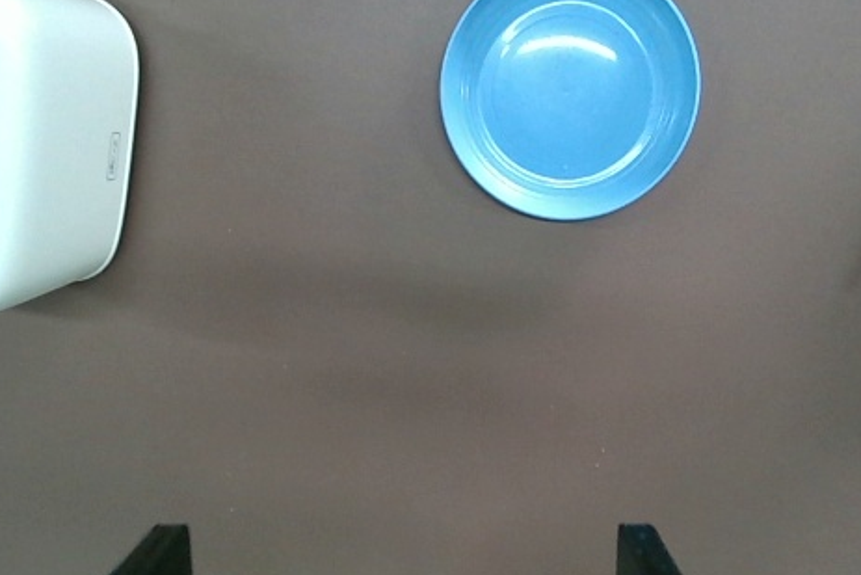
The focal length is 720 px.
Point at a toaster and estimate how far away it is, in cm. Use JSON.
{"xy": [13, 64], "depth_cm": 42.9}
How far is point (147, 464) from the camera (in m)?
0.659
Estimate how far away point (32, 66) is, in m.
0.440
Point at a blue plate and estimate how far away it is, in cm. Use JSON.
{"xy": [571, 82], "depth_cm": 57.1}
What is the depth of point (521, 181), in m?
0.585
